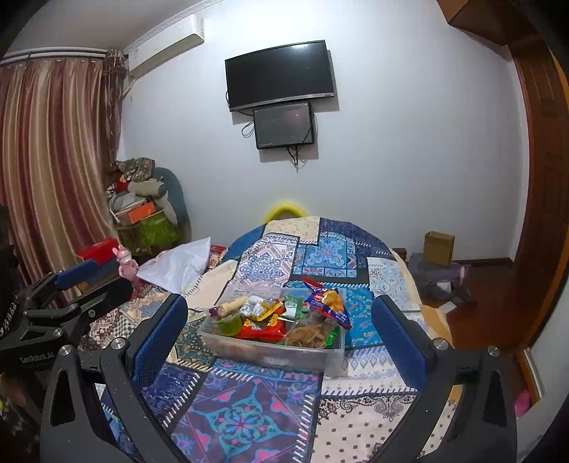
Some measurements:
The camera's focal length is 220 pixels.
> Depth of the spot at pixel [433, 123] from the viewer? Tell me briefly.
About 1.059 metres from the camera.
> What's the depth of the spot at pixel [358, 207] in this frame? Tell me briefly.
Estimated at 1.450 metres.
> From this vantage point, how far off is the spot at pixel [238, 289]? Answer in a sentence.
It's 0.584 metres away.
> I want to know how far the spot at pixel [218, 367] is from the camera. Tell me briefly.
0.343 metres or so.
